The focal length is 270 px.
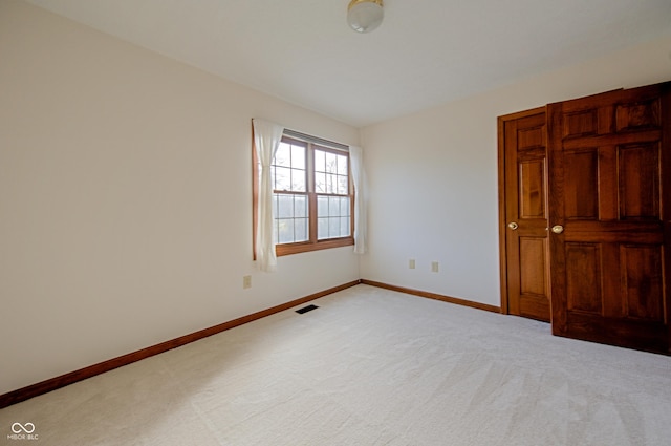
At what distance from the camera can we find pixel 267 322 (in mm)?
2918

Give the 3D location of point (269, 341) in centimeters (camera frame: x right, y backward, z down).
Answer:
(-60, -248, 108)

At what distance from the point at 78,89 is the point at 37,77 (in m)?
0.20

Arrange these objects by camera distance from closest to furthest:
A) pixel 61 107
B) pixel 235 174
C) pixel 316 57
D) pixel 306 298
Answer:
pixel 61 107 → pixel 316 57 → pixel 235 174 → pixel 306 298

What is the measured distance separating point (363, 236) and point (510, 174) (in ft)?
6.85

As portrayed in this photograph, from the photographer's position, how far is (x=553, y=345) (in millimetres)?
2322

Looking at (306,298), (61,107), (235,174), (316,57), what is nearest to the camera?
(61,107)

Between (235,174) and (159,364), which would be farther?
(235,174)

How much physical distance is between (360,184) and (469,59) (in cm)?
220

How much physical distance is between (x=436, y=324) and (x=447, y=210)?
1455 millimetres

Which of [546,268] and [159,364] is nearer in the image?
[159,364]

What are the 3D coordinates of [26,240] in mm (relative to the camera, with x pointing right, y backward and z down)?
(-1999, -1766, 115)

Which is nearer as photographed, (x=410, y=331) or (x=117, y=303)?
(x=117, y=303)

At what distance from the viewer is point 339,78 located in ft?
9.14

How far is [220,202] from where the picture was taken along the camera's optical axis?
108 inches

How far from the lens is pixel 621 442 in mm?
1330

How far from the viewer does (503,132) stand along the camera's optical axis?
3.06 m

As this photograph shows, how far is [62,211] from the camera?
6.19 feet

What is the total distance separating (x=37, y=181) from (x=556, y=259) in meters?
4.09

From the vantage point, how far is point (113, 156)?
6.86 ft

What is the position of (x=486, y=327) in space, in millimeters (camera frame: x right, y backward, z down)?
(1508, -2715, 1044)

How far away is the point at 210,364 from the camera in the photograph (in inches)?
83.0

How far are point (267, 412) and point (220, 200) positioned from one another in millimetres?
1909
